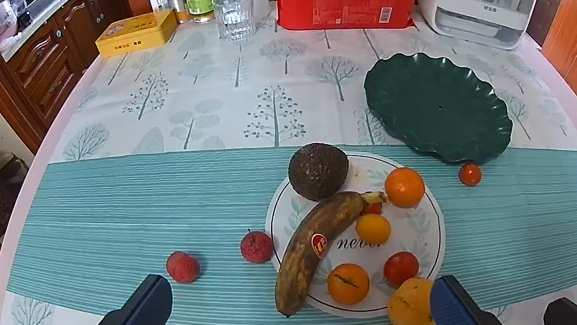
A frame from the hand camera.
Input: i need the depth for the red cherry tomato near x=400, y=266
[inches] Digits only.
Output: 11.1
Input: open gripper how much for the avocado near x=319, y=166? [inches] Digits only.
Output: 2.4
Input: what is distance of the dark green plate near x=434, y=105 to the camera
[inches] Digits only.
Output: 16.9
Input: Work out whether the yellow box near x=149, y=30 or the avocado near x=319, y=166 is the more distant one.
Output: yellow box
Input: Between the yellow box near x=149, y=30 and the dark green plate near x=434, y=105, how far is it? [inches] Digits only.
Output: 22.7
